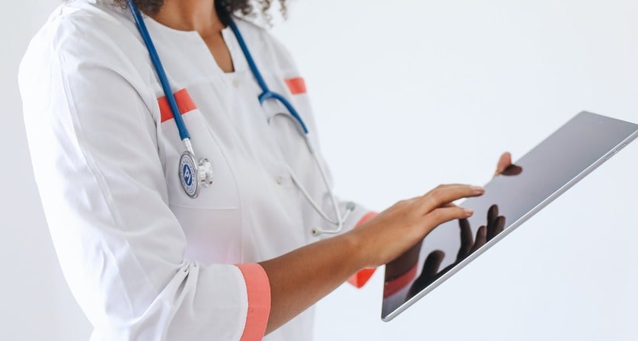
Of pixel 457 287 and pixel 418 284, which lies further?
pixel 457 287

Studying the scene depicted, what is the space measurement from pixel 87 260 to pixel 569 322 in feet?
3.54

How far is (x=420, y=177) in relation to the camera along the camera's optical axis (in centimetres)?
167

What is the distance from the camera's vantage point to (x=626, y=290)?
142 cm

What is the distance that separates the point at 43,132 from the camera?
29.3 inches

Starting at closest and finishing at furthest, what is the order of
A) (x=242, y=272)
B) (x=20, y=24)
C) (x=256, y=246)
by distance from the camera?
(x=242, y=272) → (x=256, y=246) → (x=20, y=24)

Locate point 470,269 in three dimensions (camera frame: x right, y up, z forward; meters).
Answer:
(0.33, -0.21, 1.59)

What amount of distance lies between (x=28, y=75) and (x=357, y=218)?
22.5 inches

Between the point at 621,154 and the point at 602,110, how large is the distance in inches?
3.7

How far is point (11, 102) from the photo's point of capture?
1533mm

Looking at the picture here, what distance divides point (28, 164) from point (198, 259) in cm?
87

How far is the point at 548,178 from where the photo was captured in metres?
0.88

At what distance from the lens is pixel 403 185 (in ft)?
5.57

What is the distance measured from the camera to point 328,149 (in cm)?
176

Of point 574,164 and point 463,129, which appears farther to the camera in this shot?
point 463,129

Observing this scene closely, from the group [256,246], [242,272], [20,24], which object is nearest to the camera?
[242,272]

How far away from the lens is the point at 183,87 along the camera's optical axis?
35.8 inches

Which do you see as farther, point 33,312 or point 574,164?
point 33,312

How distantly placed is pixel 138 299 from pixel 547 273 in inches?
40.3

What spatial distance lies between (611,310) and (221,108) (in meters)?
0.92

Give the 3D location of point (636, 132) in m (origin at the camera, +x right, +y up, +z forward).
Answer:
(0.36, 0.04, 0.83)

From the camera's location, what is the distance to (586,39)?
56.7 inches

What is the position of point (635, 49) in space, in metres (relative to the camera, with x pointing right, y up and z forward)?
(0.60, 0.23, 1.39)
